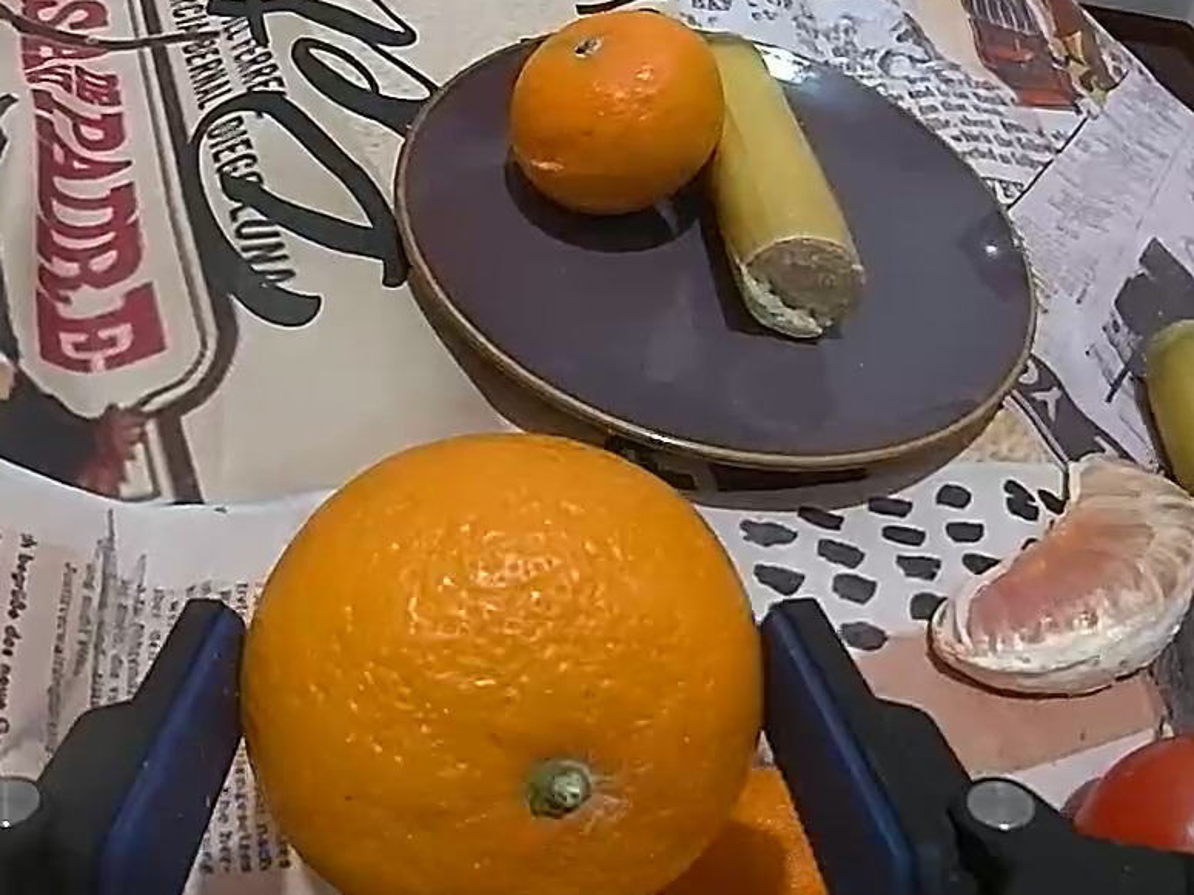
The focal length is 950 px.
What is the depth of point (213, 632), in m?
0.104
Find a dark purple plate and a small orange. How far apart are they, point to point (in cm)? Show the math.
Dark purple plate: at (621, 319), depth: about 25.5 cm
Small orange: at (621, 111), depth: about 24.9 cm
Gap in the image plane: about 5.6 cm
Depth gap = 25.5 - 24.9 = 0.6 cm
Distance = sqrt(gap in the image plane^2 + depth gap^2) = sqrt(5.6^2 + 0.6^2) = 5.6 cm
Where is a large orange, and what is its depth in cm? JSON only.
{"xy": [501, 681], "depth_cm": 9.4}
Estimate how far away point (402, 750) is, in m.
0.092
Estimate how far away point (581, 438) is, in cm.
23.1
